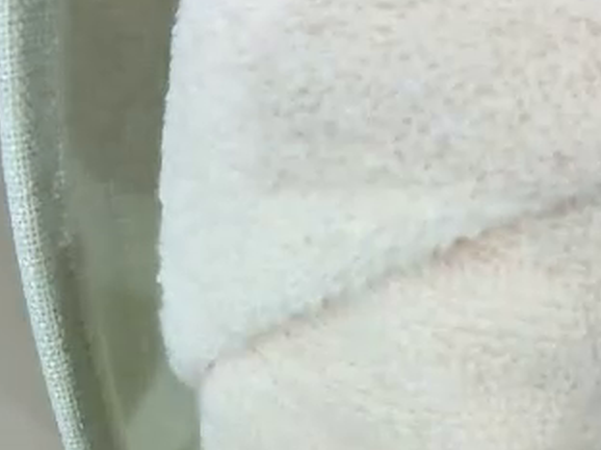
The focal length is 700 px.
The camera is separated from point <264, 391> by 0.08 m.
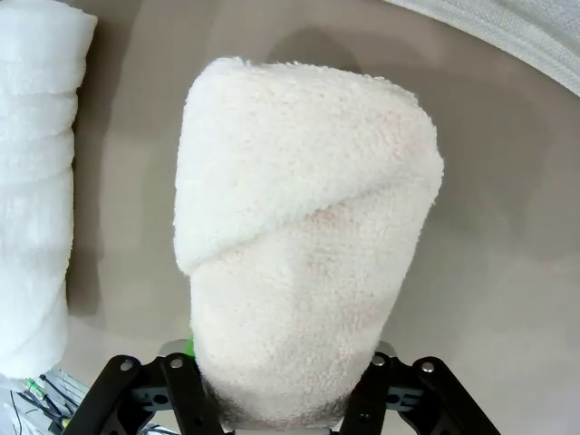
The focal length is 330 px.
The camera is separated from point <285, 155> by 0.07 m.
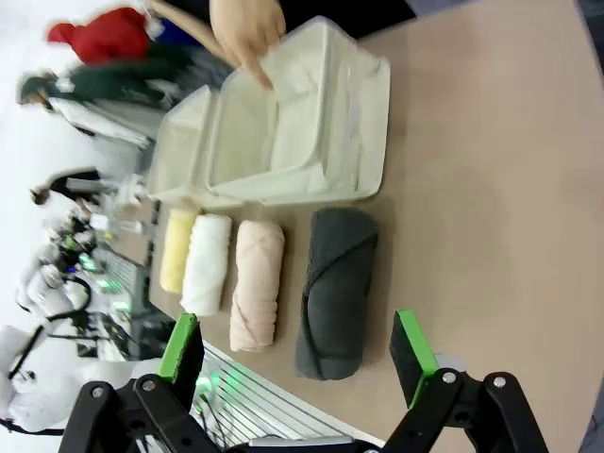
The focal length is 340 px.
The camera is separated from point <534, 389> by 0.26 m.
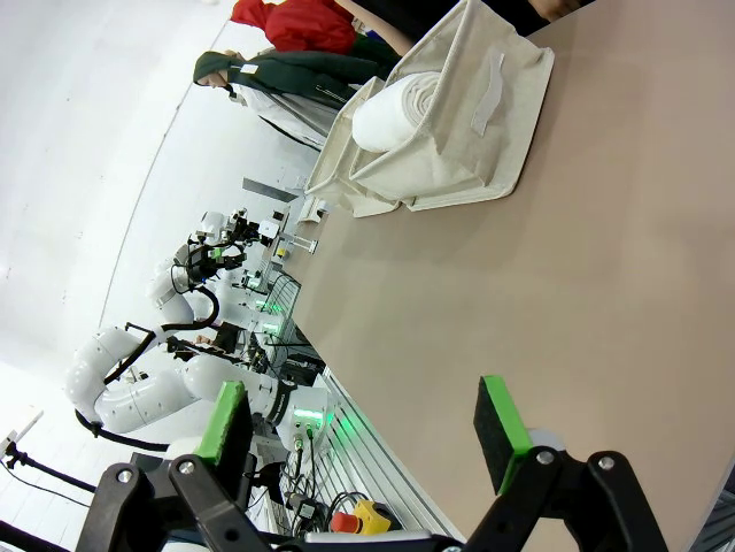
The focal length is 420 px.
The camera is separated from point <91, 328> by 3.90 m.
